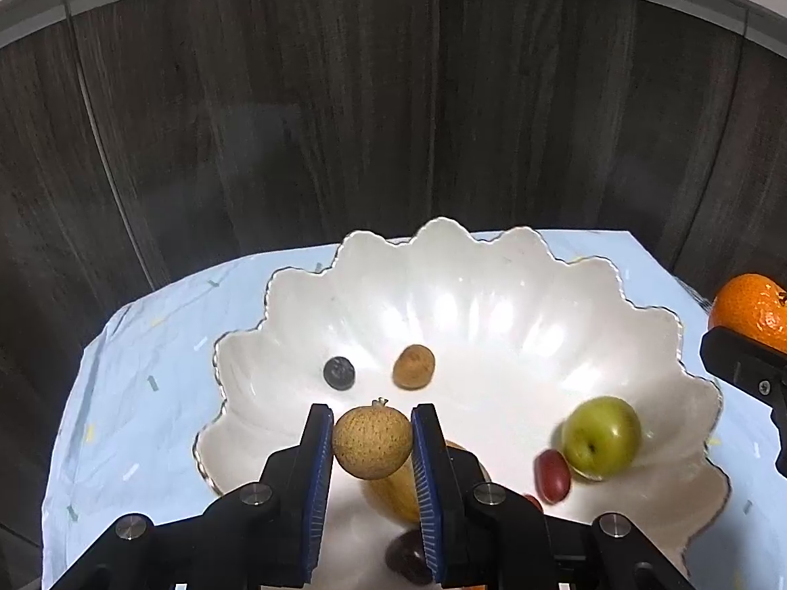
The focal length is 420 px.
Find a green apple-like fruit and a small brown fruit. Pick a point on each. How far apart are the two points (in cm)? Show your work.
Green apple-like fruit: pixel (601, 434), depth: about 18.8 cm
Small brown fruit: pixel (414, 367), depth: about 25.4 cm
Offset across the image: about 10.0 cm
Depth offset = 25.4 - 18.8 = 6.6 cm
Distance = sqrt(offset across the image^2 + depth offset^2) = sqrt(10.0^2 + 6.6^2) = 12.0 cm
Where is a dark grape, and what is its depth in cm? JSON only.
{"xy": [407, 558], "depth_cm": 16.8}
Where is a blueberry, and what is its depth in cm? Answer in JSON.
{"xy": [340, 373], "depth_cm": 25.8}
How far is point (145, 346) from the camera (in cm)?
29.5
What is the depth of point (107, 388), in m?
0.263
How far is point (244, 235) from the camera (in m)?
0.450
